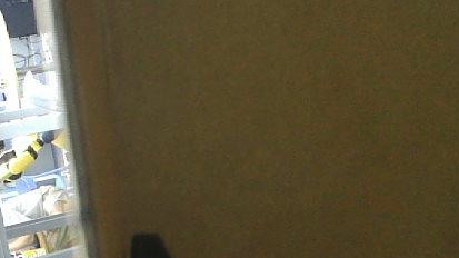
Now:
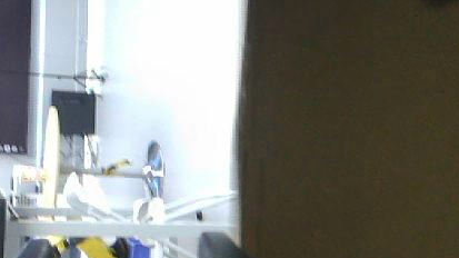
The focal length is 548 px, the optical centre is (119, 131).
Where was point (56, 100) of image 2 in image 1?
[1, 3]
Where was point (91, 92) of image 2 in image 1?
out of view
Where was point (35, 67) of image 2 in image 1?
out of view
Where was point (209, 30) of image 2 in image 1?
out of view
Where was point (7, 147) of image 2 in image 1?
out of view
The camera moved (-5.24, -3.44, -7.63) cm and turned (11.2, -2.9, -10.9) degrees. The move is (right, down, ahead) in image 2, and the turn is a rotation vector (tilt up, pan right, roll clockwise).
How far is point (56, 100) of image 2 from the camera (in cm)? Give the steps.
In image 1: (1, 3)
Lens distortion: small
Corrected for the turn = (1, 3) rotated by (-11.2, 2.9, 10.9) degrees = (48, 96)
Disparity in x = 48 - 56 = -8 px, too small to triangulate
Depth ~ 559.4 cm
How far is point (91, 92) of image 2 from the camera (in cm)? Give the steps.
In image 1: out of view, so can't triangulate
Depth ~ 565.6 cm
